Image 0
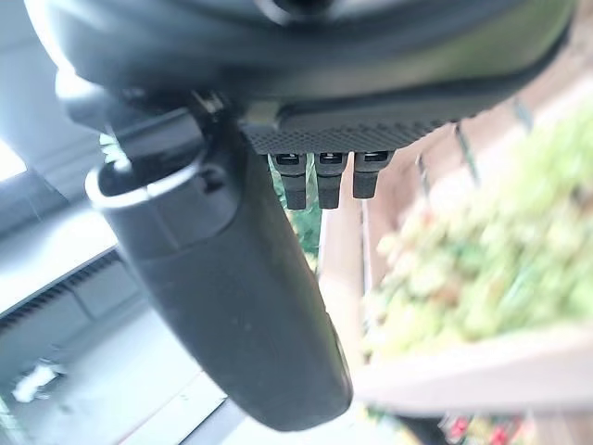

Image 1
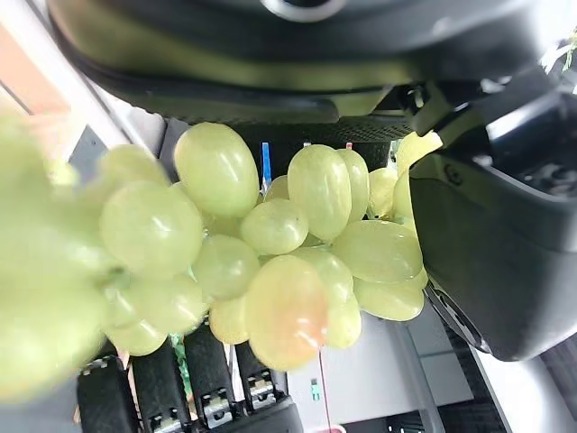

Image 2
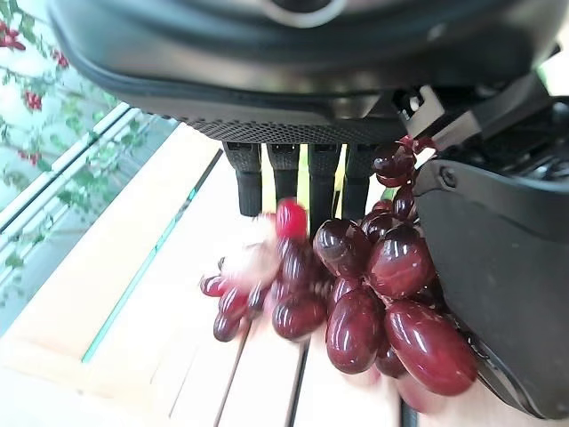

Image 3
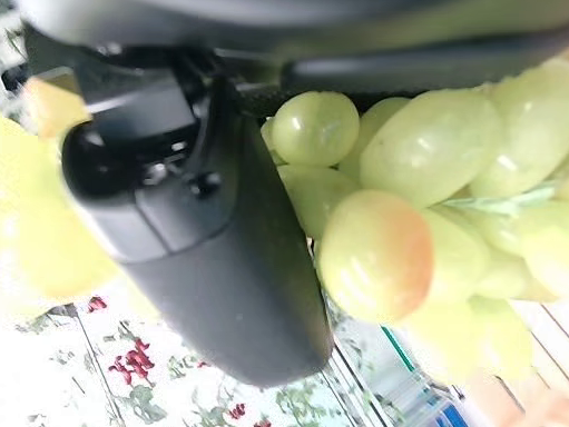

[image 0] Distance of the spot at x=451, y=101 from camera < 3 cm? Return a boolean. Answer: False
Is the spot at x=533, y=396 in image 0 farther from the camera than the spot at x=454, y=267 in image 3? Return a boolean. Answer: True
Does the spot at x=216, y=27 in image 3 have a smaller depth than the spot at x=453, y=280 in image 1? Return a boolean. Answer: True
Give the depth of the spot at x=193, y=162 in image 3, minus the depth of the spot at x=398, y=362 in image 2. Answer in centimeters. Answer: -3.4 cm
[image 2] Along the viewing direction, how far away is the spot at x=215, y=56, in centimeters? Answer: 4.7 cm
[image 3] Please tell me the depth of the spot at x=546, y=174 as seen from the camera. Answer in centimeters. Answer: 7.8 cm
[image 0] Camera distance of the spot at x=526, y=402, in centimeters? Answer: 18.9 cm
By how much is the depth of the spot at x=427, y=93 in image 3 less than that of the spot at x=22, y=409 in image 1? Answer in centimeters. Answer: 29.1 cm
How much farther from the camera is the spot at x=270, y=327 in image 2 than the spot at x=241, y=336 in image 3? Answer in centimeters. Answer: 7.2 cm
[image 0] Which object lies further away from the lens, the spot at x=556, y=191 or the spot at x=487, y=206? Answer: The spot at x=487, y=206
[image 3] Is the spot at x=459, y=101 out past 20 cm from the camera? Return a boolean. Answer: False
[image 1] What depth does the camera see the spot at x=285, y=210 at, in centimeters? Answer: 7.8 cm
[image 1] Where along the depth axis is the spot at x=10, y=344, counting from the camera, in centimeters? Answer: 5.6 cm
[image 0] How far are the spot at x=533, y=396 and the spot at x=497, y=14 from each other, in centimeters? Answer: 23.4 cm
